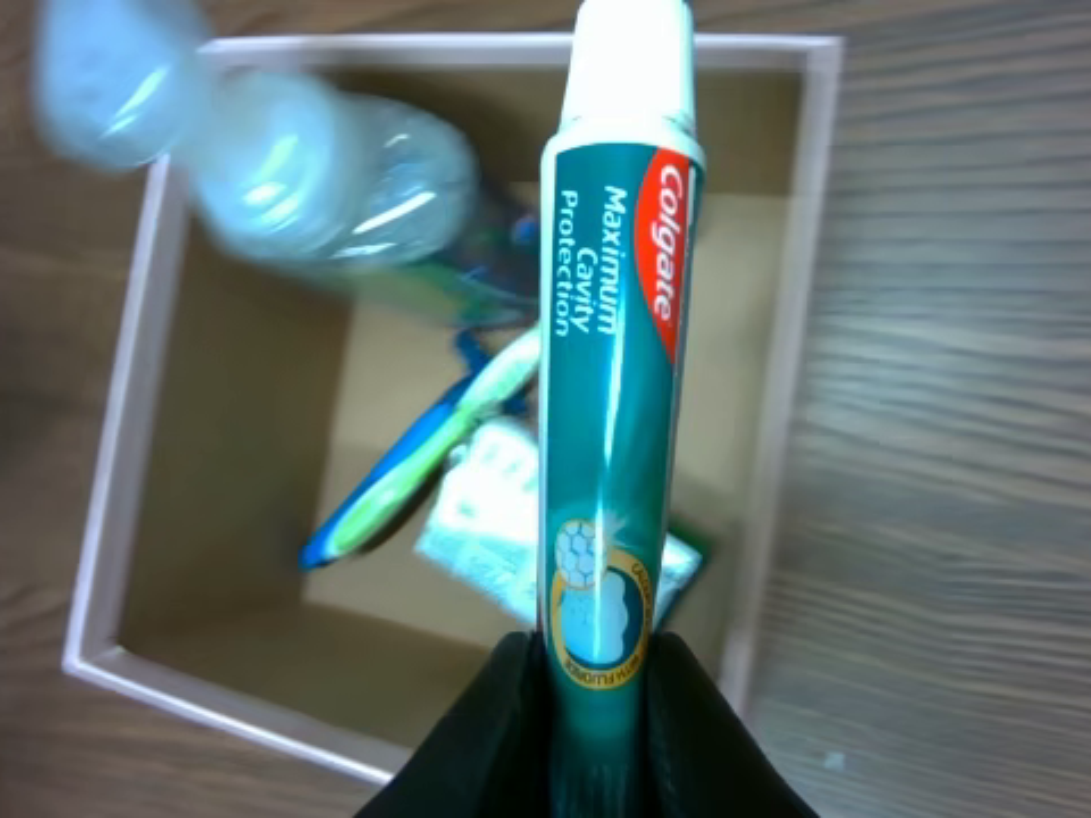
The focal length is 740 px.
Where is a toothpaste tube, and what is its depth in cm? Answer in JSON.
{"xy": [621, 155], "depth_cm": 7.7}
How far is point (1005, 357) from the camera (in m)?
0.240
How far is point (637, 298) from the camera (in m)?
0.078
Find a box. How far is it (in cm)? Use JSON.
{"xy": [278, 378], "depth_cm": 27.5}
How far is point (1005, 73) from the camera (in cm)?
24.6
